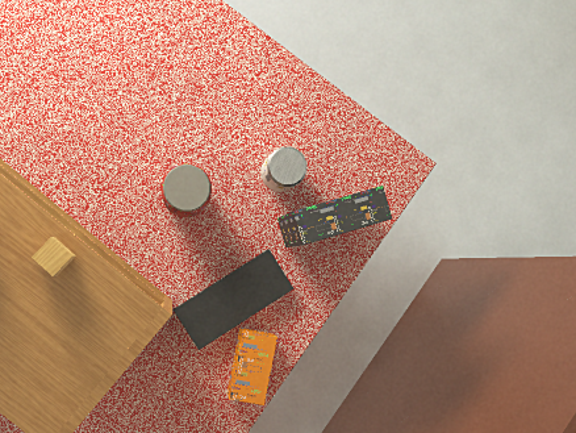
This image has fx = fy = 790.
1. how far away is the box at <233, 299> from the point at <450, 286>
2.8 feet
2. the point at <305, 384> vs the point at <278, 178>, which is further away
the point at <305, 384>
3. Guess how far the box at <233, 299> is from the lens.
4.9 feet
